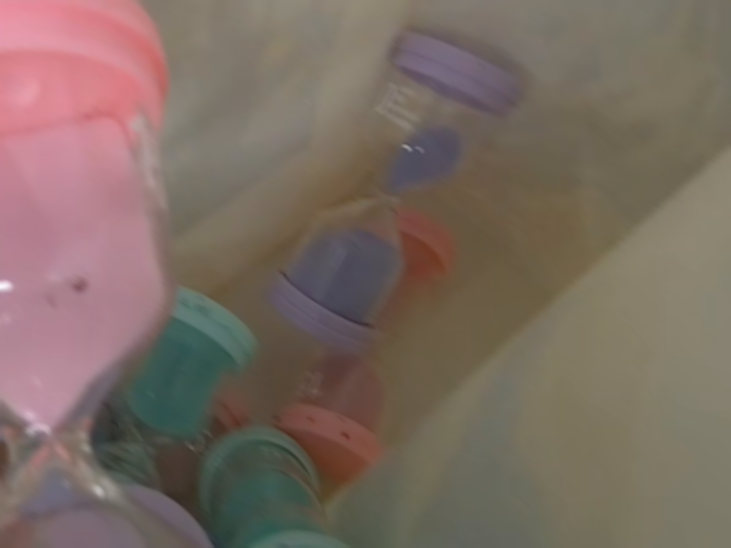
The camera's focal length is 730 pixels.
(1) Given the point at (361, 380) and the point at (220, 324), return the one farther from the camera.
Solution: the point at (361, 380)
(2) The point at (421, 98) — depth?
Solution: 11.1 in
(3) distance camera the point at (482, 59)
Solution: 10.9 in
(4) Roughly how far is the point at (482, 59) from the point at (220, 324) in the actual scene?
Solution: 4.7 in
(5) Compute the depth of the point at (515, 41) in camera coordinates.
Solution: 10.5 in
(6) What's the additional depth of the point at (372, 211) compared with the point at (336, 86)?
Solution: 1.8 in
